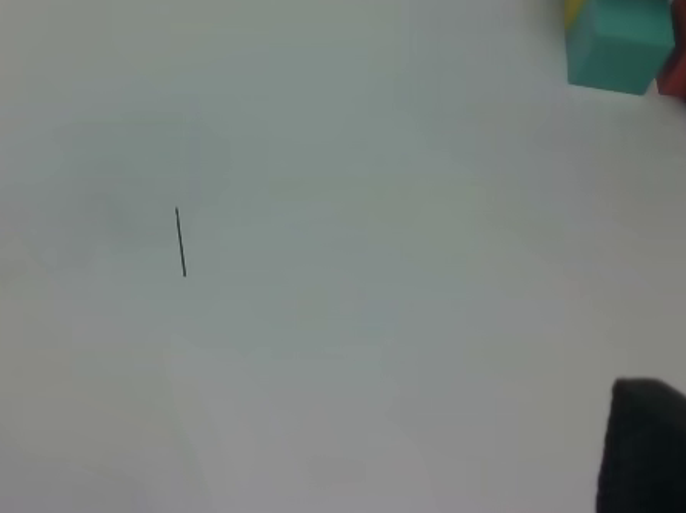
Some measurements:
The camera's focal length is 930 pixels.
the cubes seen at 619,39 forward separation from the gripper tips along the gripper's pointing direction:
0.352 m.
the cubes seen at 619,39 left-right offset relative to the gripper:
0.167 m right.
